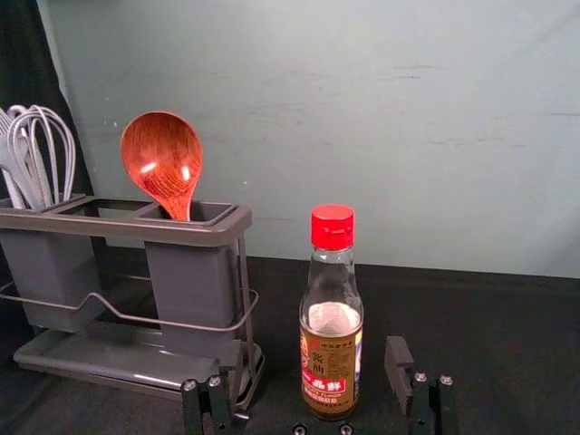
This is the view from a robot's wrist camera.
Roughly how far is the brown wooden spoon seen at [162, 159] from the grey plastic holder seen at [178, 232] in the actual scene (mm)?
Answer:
75
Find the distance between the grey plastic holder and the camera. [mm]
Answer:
242
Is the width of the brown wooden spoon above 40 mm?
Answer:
Yep
